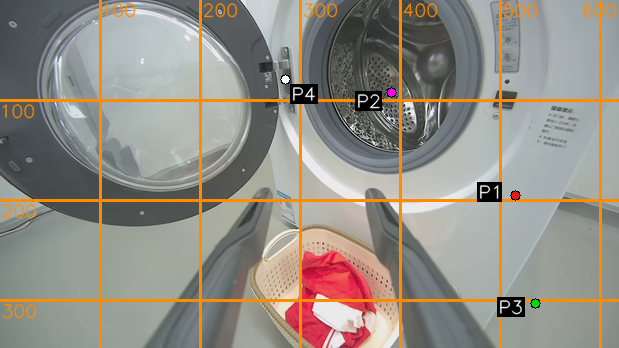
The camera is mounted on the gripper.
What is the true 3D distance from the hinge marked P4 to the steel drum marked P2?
~0.390 m
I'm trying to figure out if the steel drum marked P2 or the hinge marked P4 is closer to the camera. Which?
the hinge
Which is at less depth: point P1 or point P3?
point P1
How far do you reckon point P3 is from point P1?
~0.403 m
